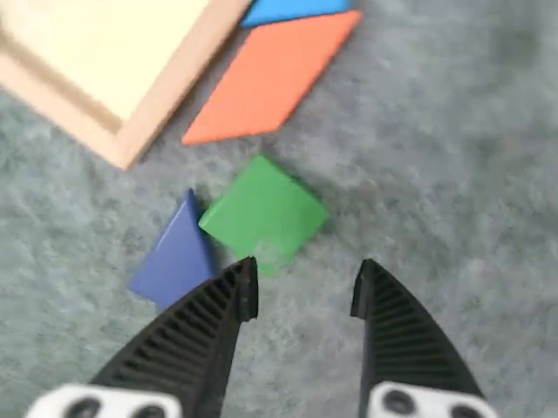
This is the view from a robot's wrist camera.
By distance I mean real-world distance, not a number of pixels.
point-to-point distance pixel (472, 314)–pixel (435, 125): 8.7 cm
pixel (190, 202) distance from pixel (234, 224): 1.9 cm
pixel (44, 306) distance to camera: 17.0 cm
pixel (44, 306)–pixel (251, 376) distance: 9.6 cm
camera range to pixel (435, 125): 14.9 cm
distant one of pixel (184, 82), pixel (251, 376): pixel (251, 376)
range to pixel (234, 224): 14.9 cm
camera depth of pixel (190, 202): 14.9 cm
